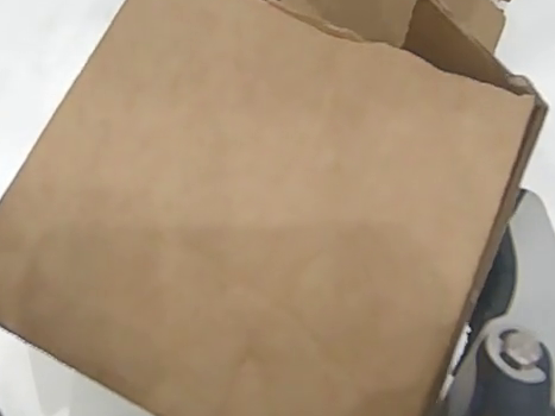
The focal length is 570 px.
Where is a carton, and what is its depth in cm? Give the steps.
Location: (250, 195)
Endpoints: (81, 74), (470, 310)
Size in the image = √((470 − 81)² + (310 − 74)²) = 455 px
True size ≈ 8.0 cm
Depth = focal length × true size / size in the image = 570 × 8.0 / 455 = 10.0 cm
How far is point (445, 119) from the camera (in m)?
0.101
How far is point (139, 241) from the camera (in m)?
0.093
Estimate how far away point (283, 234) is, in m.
0.093
